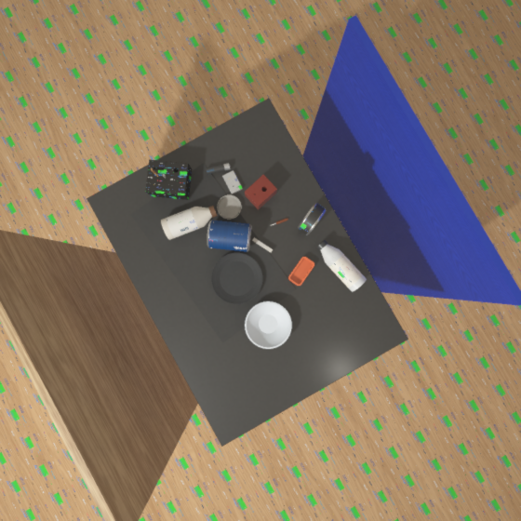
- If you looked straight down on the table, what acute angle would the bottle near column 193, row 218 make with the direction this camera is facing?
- About 69 deg.
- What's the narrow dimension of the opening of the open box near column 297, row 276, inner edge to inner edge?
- About 3.2 cm.
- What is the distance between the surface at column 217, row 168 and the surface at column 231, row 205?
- About 10.5 cm.
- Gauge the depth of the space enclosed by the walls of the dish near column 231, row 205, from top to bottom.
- About 0.8 cm.
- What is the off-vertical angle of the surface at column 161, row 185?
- About 90 deg.
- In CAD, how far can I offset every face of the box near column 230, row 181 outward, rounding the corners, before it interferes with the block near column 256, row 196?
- About 1.9 cm.
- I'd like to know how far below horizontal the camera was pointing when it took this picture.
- About 87 deg.
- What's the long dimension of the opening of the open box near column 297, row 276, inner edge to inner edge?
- About 6.9 cm.
